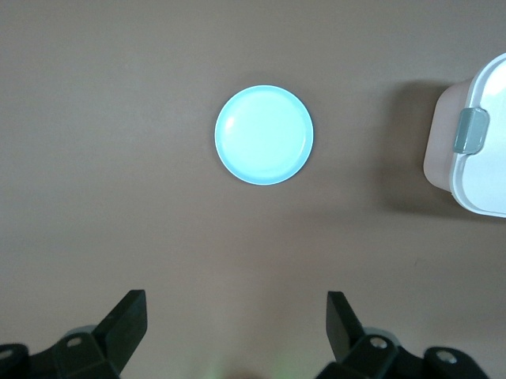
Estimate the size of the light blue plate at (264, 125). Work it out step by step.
Real size ~ 18.5 cm
Edge pixels: (264, 85), (264, 184)
Apparent size = 184 - 85 = 99 px
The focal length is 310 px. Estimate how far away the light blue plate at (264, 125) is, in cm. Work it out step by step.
Distance = focal length * real size / apparent size = 310 * 18.5 / 99 = 57.9 cm
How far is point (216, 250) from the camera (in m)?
0.640
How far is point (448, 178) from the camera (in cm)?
49.1
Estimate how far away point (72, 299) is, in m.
0.666
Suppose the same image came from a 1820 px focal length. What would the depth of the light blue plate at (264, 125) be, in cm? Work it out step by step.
Distance = focal length * real size / apparent size = 1820 * 18.5 / 99 = 340.1 cm
